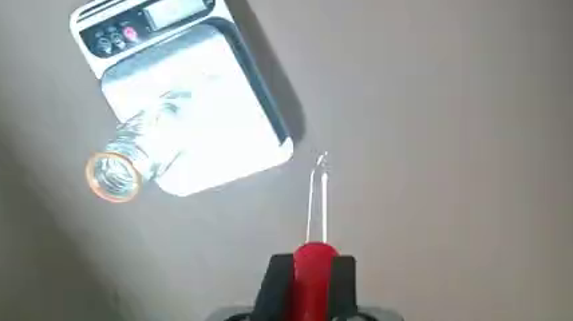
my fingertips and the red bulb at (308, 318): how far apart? The distance separating the red bulb at (308, 318) from the fingertips is 2.8 cm.
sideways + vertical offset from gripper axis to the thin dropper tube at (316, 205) To center the thin dropper tube at (316, 205) on the tool axis, the gripper moves 2.0 cm to the left and 9.8 cm down.
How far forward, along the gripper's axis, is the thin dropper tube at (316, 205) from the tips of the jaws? The along-axis distance from the fingertips to the thin dropper tube at (316, 205) works out to 36.6 cm.
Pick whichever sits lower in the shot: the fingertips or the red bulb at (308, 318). The red bulb at (308, 318) is lower in the shot.
